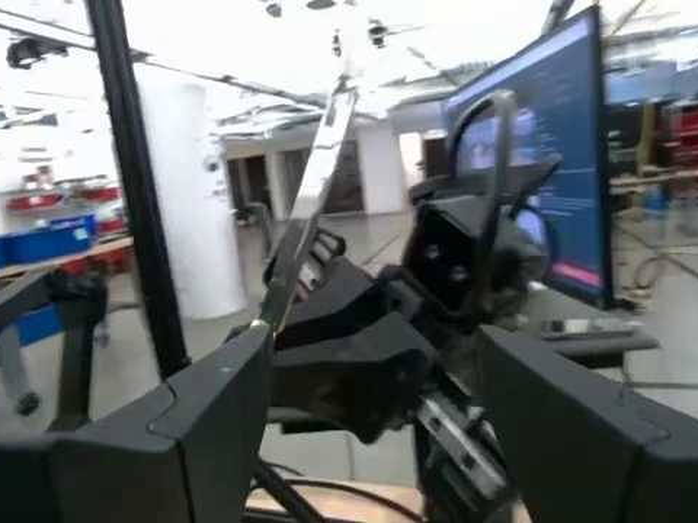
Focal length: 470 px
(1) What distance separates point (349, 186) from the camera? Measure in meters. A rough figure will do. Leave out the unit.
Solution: 5.6
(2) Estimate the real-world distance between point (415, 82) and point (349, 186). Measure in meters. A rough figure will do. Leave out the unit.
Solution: 1.4
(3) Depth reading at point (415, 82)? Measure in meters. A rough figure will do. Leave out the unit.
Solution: 5.2
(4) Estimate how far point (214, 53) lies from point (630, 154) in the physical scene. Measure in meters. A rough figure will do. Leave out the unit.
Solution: 4.5
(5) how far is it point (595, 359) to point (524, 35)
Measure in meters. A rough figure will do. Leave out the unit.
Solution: 4.9
